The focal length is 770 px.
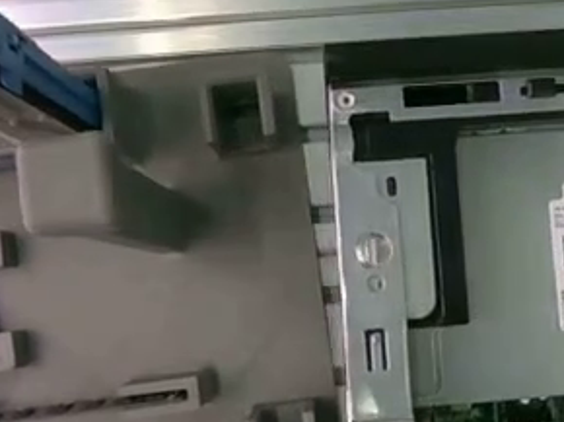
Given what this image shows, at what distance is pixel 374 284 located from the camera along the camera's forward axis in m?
0.204

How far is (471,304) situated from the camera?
0.213 meters

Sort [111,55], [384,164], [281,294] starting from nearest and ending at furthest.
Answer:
[384,164] < [281,294] < [111,55]

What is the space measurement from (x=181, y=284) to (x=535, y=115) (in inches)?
8.21

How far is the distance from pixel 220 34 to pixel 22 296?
0.159 meters

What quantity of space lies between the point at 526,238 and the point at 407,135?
0.149 ft

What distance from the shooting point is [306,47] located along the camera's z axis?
15.25 inches

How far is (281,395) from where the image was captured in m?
0.365

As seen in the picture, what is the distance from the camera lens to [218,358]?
14.48 inches

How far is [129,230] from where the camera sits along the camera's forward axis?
10.35 inches

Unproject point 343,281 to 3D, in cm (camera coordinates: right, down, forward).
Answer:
(1.7, 1.9, 20.4)

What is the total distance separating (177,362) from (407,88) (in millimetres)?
207

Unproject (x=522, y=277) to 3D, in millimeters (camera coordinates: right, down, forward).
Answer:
(68, 19, 213)

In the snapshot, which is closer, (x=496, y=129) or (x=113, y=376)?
(x=496, y=129)

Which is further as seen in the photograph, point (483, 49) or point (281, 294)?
point (281, 294)

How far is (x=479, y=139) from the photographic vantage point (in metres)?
0.217

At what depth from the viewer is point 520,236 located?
21.4 cm

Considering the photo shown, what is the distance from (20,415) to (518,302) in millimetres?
252

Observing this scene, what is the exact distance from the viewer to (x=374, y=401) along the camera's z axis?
0.659 feet

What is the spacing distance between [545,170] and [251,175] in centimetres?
18.4

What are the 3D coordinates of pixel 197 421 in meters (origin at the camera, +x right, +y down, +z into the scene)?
(-0.039, 0.099, 0.365)

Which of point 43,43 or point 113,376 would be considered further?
point 43,43

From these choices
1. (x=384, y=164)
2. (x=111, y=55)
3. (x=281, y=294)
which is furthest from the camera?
(x=111, y=55)
